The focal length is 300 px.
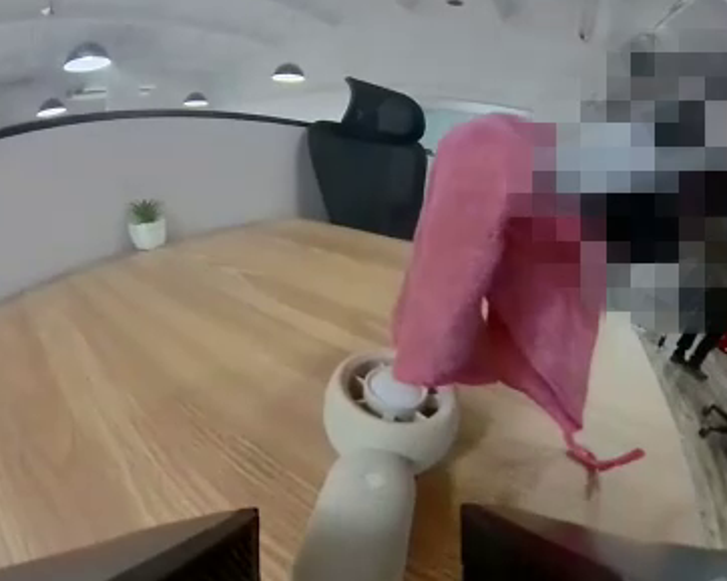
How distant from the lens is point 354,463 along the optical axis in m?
0.112

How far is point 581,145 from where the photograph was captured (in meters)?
0.100

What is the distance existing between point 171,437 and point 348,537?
5.06 inches

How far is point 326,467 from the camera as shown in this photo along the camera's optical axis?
0.464 feet

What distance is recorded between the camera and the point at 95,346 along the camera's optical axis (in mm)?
222

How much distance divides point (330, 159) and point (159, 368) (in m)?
0.769

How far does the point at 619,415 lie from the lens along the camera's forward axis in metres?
0.199

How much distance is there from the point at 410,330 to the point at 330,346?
0.134m

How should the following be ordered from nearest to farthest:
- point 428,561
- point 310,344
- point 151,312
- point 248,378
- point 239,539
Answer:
point 239,539, point 428,561, point 248,378, point 310,344, point 151,312

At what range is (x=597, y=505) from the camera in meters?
0.121

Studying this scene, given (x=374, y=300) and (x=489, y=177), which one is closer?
(x=489, y=177)

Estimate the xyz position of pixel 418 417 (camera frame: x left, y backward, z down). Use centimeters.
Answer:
(-2.7, -13.3, 5.9)

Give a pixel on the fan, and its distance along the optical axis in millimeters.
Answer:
(354, 529), 83 millimeters

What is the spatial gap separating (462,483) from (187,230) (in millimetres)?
661

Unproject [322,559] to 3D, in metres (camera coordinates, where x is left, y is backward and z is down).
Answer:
(0.014, -0.073, 0.086)

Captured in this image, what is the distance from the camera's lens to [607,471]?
144 millimetres

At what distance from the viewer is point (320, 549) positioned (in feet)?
0.251

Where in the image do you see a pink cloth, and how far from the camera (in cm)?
[485, 268], 11.3 cm

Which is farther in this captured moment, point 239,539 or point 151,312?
point 151,312
